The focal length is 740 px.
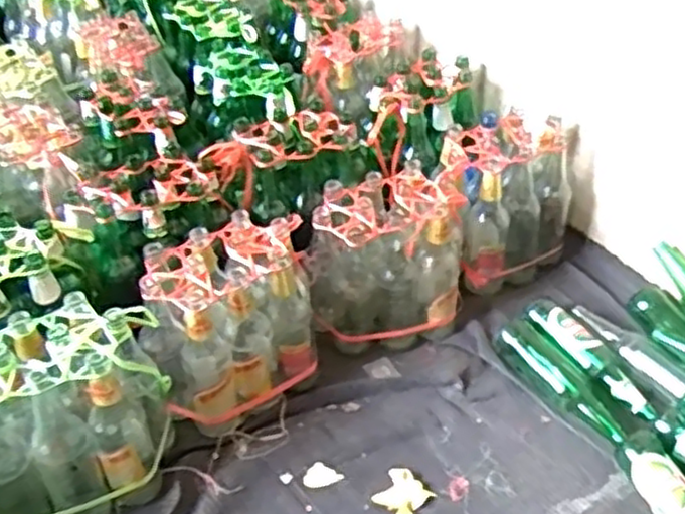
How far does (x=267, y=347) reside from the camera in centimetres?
111.3

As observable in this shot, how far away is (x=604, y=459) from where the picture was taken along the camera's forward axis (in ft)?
3.64

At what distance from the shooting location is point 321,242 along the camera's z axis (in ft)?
4.19

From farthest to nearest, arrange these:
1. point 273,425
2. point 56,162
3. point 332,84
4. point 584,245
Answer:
point 332,84 → point 584,245 → point 56,162 → point 273,425

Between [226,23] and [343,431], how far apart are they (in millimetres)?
961

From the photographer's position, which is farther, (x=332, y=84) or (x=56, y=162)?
(x=332, y=84)

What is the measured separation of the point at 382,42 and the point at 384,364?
0.73 metres

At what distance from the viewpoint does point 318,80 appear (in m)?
1.56

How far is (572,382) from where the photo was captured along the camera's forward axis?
114.8 centimetres

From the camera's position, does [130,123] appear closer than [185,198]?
No

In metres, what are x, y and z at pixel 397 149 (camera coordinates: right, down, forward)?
(0.110, -0.208, 1.421)

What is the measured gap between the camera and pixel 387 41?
159.0 centimetres

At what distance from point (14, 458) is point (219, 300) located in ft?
1.05

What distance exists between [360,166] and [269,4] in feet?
2.00

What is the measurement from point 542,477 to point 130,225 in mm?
764

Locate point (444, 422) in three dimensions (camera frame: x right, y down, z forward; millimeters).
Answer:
(163, 263, 1156)

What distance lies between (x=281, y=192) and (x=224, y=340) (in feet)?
1.14

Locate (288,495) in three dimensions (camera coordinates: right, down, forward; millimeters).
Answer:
(-76, 343, 1064)

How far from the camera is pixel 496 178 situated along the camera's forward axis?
3.999ft

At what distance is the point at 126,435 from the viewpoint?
3.275ft

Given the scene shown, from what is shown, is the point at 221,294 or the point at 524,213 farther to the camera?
the point at 524,213

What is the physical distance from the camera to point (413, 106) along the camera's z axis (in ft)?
4.57

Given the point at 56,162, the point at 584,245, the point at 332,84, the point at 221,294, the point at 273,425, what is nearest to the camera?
the point at 221,294
